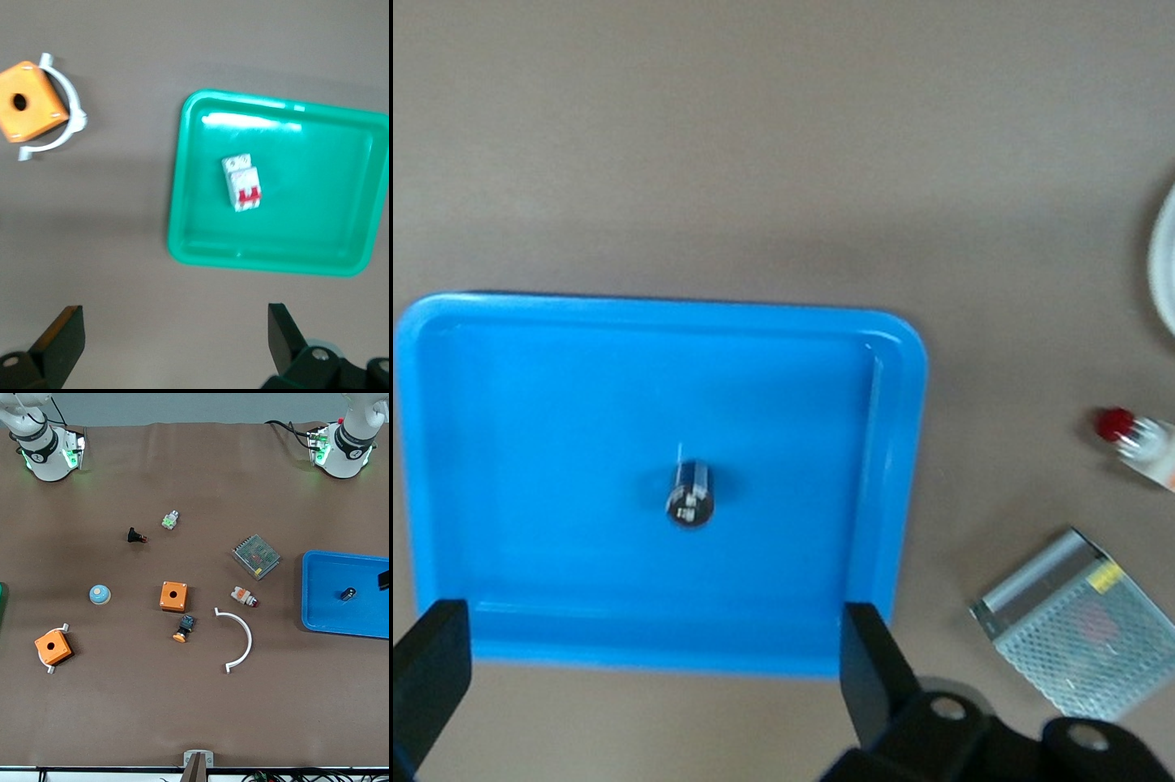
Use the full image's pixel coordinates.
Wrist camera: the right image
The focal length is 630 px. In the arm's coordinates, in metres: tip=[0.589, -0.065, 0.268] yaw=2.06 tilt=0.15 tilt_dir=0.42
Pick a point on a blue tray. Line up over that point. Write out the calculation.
Blue tray: at (496, 473)
Going straight down, the gripper lands at: (683, 396)
Offset right in the picture ~ -0.132 m
Offset up in the picture ~ -0.055 m
Picture right, in the arm's axes = (cos(yaw), sin(yaw)) = (cos(2.06), sin(2.06)) = (-0.470, 0.883)
Picture up, in the arm's axes = (-sin(yaw), cos(yaw)) = (-0.883, -0.470)
Move = offset right * picture right + offset up * picture up = -0.132 * (-0.470, 0.883) + (-0.055) * (-0.883, -0.470) = (0.111, -0.091) m
Goal = tip + move = (0.589, -0.065) + (0.111, -0.091) = (0.700, -0.156) m
Length of the move = sqrt(0.111**2 + (-0.091)**2) = 0.144 m
Lined up to begin with (within 0.02 m)? 0.144 >= 0.02, so no
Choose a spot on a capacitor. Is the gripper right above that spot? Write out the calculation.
Capacitor: at (690, 494)
Going straight down, the gripper lands at: (683, 396)
Offset right in the picture ~ 0.005 m
Offset up in the picture ~ -0.052 m
Picture right, in the arm's axes = (cos(yaw), sin(yaw)) = (cos(2.06), sin(2.06)) = (-0.470, 0.883)
Picture up, in the arm's axes = (-sin(yaw), cos(yaw)) = (-0.883, -0.470)
Move = offset right * picture right + offset up * picture up = 0.005 * (-0.470, 0.883) + (-0.052) * (-0.883, -0.470) = (0.044, 0.029) m
Goal = tip + move = (0.589, -0.065) + (0.044, 0.029) = (0.633, -0.036) m
Length of the move = sqrt(0.044**2 + 0.029**2) = 0.053 m
Lined up (within 0.02 m)? 0.053 >= 0.02, so no
